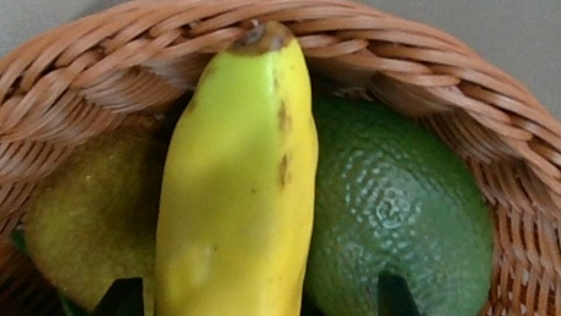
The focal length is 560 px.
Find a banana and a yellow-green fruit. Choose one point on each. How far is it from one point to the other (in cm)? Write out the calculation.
Banana: pixel (235, 222), depth ≈ 12.5 cm
Yellow-green fruit: pixel (91, 217), depth ≈ 16.4 cm
Gap in the image plane ≈ 4.7 cm
Depth gap = 16.4 - 12.5 = 3.9 cm
Distance = √(gap in the image plane² + depth gap²) = √(4.7² + 3.9²) = 6.1 cm
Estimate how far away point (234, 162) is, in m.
0.125
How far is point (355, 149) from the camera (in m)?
0.156
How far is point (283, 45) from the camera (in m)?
0.128
